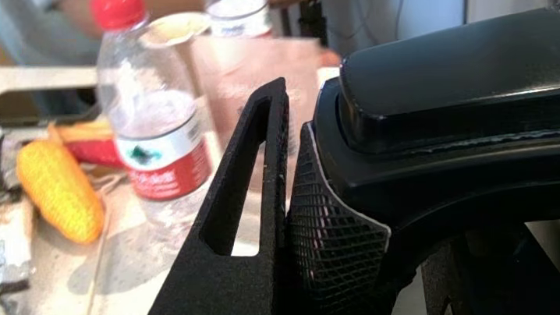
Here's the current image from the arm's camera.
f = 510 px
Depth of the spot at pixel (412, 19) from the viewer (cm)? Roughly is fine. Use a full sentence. The spot at pixel (412, 19) has a depth from the camera of 190 cm.
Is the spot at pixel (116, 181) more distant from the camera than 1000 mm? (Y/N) N
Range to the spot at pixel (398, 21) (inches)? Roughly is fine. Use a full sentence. Along the camera's viewing axis, the spot at pixel (398, 21) is 76 in out.
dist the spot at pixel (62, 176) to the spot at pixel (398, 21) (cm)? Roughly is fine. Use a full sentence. Between the spot at pixel (62, 176) and the spot at pixel (398, 21), the distance is 170 cm.
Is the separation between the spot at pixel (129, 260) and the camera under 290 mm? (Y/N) N
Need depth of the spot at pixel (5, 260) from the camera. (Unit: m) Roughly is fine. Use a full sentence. Along the camera's viewing axis, the spot at pixel (5, 260) is 0.40 m out.
